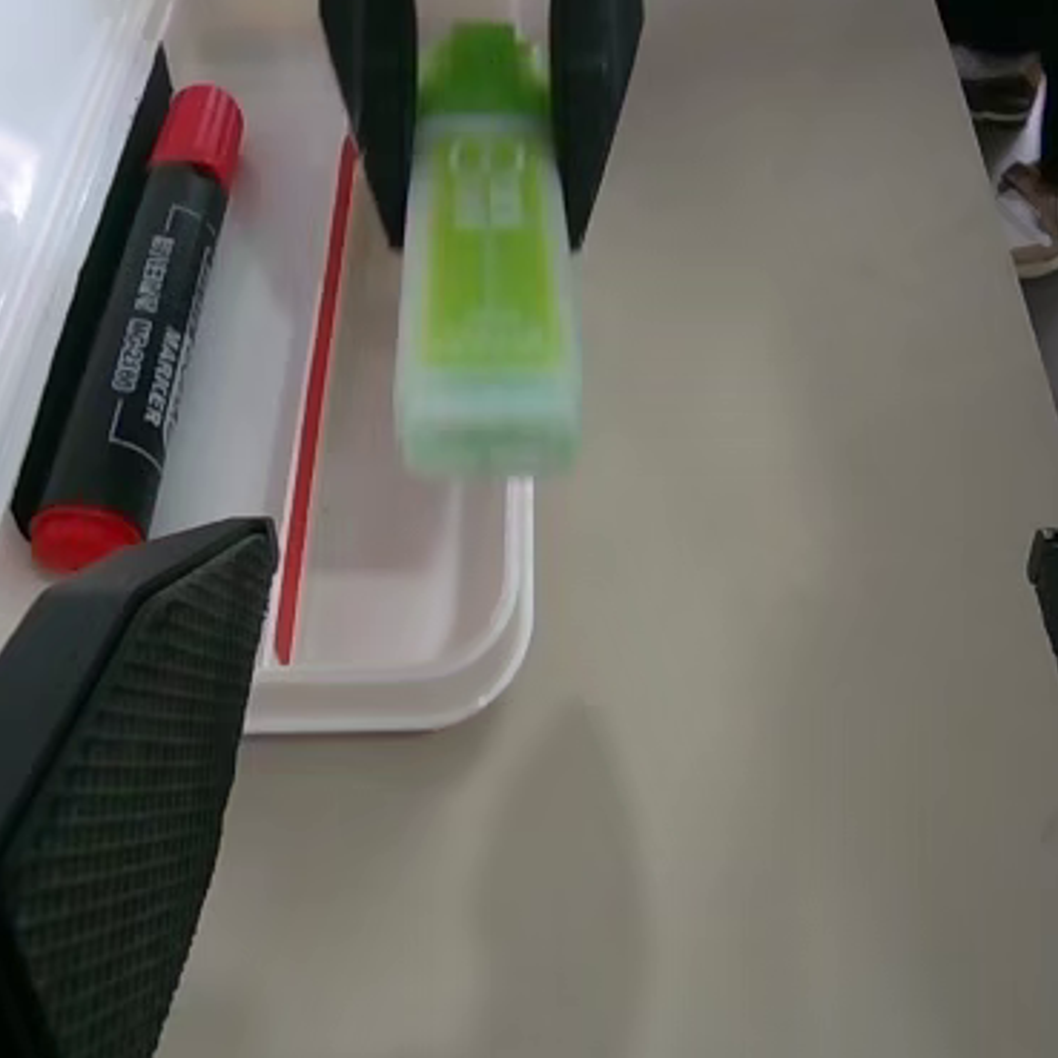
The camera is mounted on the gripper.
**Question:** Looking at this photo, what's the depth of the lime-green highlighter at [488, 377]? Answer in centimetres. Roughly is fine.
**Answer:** Close to 14 cm.

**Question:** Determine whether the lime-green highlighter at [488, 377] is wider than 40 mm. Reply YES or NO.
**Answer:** NO.

